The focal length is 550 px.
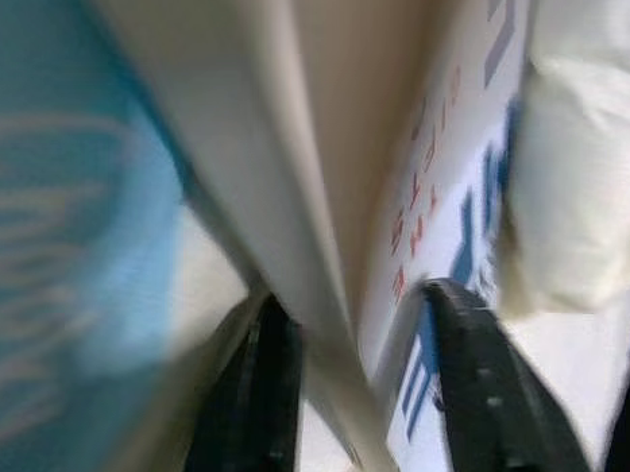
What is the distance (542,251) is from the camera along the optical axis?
0.172 m

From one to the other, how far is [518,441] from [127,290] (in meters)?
0.056

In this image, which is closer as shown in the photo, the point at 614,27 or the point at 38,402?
the point at 38,402

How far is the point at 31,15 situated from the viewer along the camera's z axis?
66 mm

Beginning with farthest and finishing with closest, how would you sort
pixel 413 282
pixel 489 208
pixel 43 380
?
pixel 489 208 → pixel 413 282 → pixel 43 380

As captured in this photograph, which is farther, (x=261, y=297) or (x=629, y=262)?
(x=629, y=262)

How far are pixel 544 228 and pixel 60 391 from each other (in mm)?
140

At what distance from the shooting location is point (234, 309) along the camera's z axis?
0.290 ft

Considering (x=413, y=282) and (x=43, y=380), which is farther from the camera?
(x=413, y=282)

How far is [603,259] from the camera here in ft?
0.554

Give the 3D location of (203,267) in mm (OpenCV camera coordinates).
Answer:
(-17, 5, 83)

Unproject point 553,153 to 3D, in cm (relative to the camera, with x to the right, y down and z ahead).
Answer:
(6.7, -2.3, 15.1)

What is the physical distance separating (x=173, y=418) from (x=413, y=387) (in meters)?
0.054

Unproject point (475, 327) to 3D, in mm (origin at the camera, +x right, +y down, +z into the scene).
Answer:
(25, 14, 87)

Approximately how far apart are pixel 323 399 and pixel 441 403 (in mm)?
23

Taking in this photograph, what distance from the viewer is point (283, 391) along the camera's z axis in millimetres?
77

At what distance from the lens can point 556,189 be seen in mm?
157

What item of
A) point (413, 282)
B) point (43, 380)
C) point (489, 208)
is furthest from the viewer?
point (489, 208)

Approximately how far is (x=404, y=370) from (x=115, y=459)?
54 millimetres

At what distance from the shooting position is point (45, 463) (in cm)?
7.6

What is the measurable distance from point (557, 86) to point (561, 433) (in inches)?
3.83

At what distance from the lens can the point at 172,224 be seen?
7.9 centimetres

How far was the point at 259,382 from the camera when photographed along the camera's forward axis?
0.077 metres
